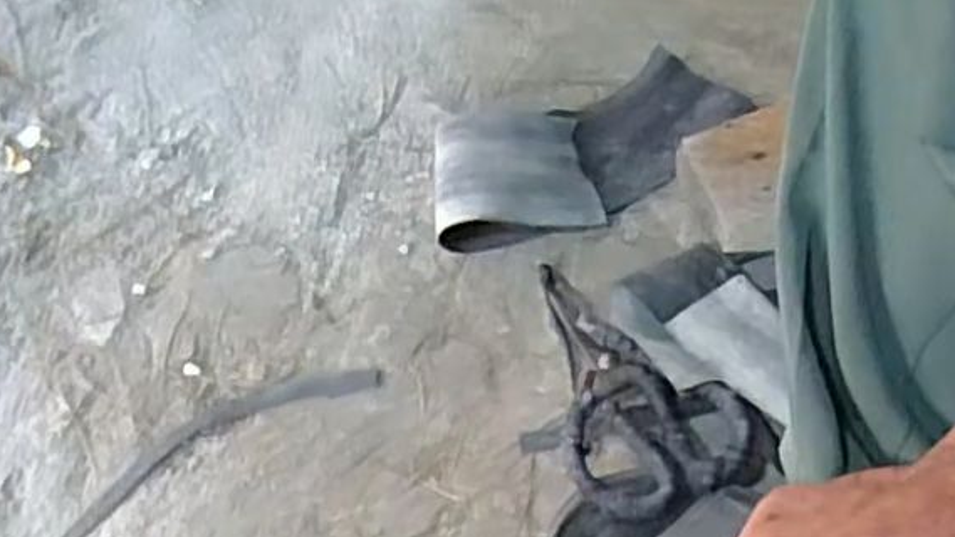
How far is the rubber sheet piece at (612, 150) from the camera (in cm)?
81.8
